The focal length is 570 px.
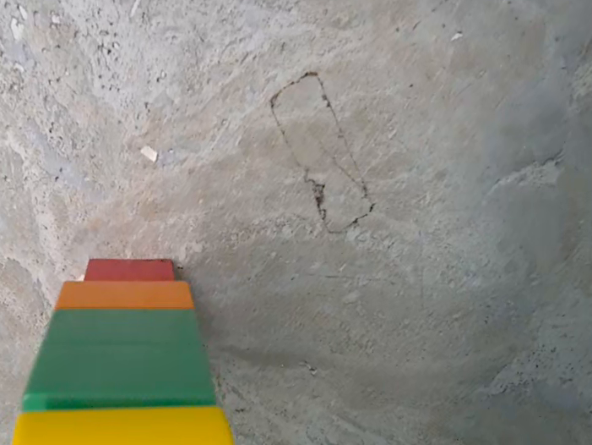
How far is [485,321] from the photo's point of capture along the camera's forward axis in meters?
0.26

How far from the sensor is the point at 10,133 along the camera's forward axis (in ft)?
0.64

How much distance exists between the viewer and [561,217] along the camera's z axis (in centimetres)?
26.0

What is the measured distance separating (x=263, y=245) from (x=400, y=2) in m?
0.09

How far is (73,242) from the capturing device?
20.9cm

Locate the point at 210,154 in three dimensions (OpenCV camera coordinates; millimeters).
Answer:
(-32, -23, 218)

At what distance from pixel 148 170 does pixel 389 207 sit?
9.2cm

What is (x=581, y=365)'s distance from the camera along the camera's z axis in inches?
10.92

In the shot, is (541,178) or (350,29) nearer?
(350,29)

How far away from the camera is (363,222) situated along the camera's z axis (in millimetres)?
239

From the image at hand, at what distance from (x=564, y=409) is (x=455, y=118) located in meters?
0.13

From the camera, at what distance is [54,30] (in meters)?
0.19

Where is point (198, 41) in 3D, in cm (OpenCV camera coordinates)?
(-3.5, -5.8, 20.9)

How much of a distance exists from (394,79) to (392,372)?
0.354 feet

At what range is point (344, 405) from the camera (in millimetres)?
254

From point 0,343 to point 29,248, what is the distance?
40 mm

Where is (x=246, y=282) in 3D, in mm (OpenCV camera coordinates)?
(-20, 22, 231)

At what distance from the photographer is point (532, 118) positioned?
0.814ft

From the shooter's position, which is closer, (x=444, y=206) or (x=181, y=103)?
(x=181, y=103)

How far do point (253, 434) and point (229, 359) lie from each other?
0.117 feet

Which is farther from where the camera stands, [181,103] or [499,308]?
[499,308]
